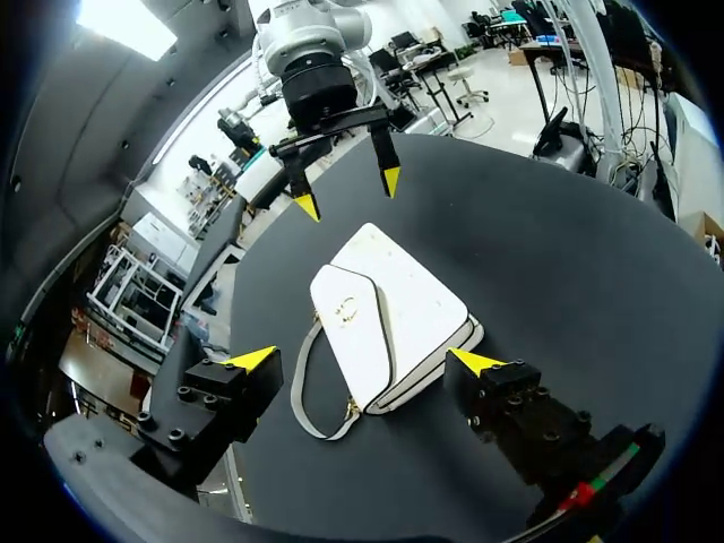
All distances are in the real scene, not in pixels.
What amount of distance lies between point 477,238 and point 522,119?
224.3 cm

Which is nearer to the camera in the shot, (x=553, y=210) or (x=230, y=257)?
(x=553, y=210)

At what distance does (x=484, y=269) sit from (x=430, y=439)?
190 mm

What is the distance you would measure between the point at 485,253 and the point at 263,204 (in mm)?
1504

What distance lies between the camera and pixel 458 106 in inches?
84.96

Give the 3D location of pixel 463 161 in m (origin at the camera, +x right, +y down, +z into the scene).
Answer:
(0.183, -0.194, 0.372)

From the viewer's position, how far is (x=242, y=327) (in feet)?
1.70

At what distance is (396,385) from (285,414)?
21.6 centimetres

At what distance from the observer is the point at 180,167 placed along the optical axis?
389.0cm

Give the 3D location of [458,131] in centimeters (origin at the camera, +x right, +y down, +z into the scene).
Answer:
(94.6, -134.2, 192.3)

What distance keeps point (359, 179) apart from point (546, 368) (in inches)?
21.70

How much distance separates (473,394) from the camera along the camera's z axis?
0.07 meters

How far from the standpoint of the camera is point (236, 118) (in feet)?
4.04

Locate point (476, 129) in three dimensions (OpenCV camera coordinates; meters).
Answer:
(1.079, -1.311, 1.780)

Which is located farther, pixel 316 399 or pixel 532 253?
pixel 316 399

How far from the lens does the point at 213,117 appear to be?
363.1 cm

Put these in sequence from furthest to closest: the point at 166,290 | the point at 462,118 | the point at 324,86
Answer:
the point at 166,290 > the point at 462,118 > the point at 324,86

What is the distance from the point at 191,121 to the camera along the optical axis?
3.47 metres

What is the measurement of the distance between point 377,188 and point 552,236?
36.6 cm

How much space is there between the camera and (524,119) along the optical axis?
148.0cm

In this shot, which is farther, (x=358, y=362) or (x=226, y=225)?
(x=226, y=225)

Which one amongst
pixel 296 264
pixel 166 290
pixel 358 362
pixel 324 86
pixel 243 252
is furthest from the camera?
pixel 166 290

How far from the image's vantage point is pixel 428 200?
371 millimetres
